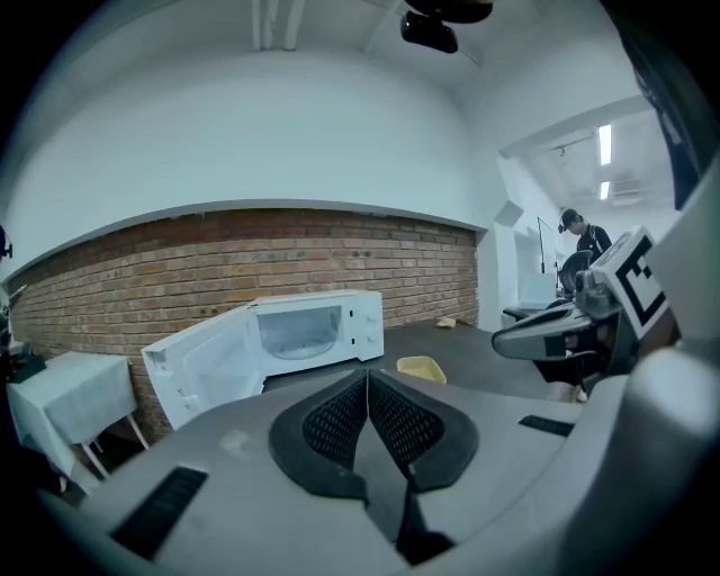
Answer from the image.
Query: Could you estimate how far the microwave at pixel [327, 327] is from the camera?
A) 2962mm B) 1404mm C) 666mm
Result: C
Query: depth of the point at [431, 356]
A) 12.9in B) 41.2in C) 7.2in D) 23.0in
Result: D
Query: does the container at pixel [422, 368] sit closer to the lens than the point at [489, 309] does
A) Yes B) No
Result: A
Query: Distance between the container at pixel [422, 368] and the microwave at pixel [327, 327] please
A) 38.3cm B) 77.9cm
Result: A
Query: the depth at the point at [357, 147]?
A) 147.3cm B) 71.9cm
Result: B
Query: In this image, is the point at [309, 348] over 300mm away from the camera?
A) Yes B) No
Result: A
